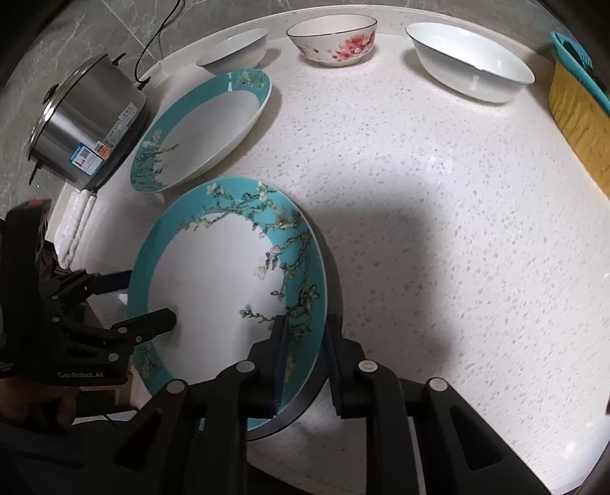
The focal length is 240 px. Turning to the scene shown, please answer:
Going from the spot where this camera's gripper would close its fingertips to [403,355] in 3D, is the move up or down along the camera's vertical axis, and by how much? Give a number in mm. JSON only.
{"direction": "down", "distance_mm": 20}

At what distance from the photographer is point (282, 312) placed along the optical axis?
0.15 metres

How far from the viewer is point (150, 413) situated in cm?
4.7

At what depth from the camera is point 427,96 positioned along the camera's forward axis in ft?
0.57

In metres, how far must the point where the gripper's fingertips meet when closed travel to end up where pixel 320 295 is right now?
0.02

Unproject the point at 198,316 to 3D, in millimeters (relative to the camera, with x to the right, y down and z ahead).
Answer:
(-86, 42, 167)

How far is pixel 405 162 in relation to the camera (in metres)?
0.16

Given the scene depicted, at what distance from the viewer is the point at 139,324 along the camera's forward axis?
134 millimetres

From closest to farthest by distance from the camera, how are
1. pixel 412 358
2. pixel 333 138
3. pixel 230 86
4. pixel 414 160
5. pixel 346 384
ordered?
pixel 346 384 → pixel 412 358 → pixel 414 160 → pixel 333 138 → pixel 230 86

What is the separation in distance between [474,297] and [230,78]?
35.5 cm

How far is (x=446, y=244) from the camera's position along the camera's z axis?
0.14 metres

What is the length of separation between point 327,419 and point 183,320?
0.443 feet

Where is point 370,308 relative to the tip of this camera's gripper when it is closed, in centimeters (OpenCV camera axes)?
(3.9, -0.8, 1.1)

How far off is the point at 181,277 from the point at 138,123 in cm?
35.7

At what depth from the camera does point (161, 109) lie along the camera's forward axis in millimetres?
322

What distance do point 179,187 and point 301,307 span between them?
0.19 m

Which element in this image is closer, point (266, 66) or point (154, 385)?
point (154, 385)

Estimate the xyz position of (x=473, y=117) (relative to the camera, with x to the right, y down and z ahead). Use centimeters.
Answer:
(16.9, -14.7, 15.4)

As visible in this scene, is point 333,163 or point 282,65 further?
point 282,65

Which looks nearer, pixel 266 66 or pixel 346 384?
pixel 346 384

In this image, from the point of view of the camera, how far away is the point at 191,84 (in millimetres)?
320

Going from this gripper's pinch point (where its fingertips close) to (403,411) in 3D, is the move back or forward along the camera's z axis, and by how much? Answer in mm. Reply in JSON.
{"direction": "back", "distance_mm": 76}

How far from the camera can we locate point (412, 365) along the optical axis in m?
0.12

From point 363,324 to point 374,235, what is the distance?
59mm

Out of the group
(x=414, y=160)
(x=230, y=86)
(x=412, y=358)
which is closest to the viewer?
(x=412, y=358)

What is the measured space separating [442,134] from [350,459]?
269 millimetres

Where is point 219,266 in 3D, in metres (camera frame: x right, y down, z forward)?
(-0.068, 0.003, 0.173)
